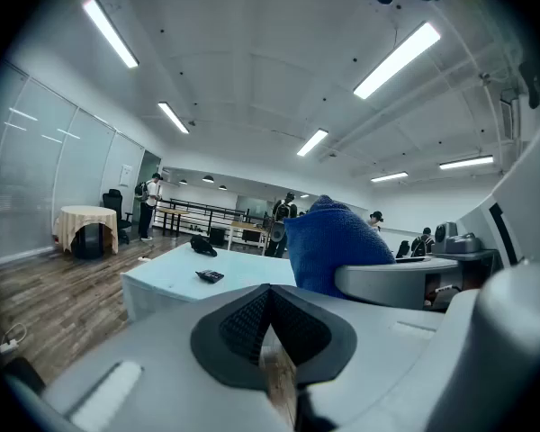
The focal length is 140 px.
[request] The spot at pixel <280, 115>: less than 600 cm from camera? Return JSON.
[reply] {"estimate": true}
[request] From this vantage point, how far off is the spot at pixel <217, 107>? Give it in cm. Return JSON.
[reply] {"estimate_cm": 284.7}
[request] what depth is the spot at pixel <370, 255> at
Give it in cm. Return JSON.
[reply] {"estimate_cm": 9.8}
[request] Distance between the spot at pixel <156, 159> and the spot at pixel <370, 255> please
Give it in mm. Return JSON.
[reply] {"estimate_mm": 5200}
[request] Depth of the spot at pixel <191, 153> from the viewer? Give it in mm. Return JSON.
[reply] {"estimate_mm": 3827}
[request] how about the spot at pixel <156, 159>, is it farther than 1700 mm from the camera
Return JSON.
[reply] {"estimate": true}
